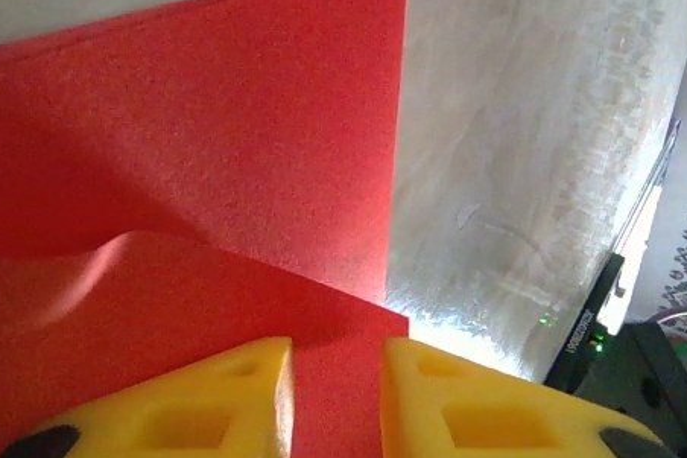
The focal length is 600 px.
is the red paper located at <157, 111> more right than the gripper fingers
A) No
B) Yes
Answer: A
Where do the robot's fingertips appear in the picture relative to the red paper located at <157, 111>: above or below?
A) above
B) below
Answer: B
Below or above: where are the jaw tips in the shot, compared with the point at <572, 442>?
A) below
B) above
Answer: B
